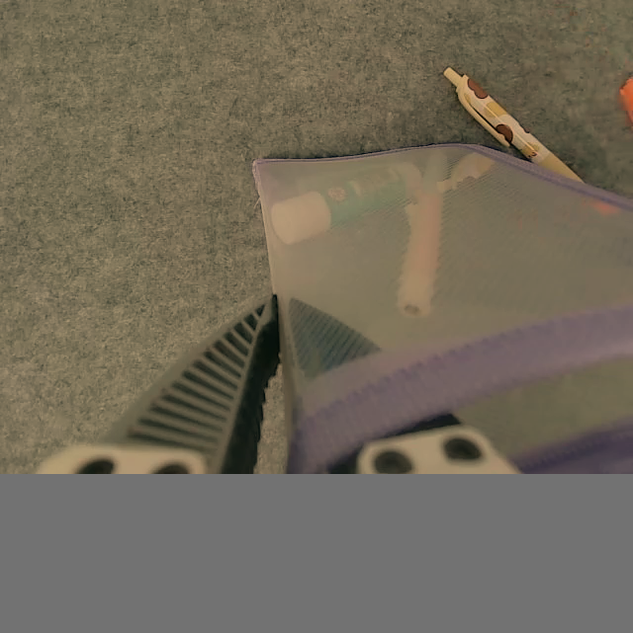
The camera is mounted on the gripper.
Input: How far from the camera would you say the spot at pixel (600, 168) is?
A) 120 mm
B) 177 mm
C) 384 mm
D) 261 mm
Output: D
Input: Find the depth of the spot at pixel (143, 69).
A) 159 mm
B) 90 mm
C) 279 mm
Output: C
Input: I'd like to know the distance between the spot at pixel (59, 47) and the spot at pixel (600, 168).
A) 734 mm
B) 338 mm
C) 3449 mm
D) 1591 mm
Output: B
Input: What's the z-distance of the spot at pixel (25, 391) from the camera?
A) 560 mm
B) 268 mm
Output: B
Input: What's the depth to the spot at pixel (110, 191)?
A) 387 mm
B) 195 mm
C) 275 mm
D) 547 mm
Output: C
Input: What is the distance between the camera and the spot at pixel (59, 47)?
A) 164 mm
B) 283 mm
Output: B
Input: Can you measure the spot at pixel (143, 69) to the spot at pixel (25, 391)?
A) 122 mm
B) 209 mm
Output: B
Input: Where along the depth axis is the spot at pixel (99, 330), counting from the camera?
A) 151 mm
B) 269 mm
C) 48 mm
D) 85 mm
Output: B
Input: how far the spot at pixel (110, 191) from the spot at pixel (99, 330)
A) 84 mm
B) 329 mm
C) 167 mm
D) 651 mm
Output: A
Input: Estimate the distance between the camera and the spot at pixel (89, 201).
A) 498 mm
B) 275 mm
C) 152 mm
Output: B
